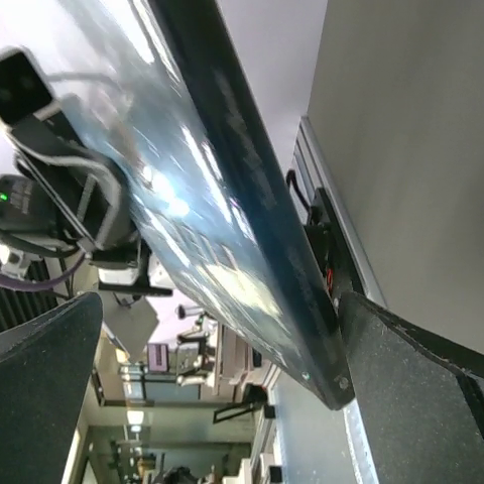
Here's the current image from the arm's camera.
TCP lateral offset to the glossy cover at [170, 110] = left by 1.2 cm
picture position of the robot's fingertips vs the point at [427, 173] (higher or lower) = lower
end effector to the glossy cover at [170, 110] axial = 1.8 cm
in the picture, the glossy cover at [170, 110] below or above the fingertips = above
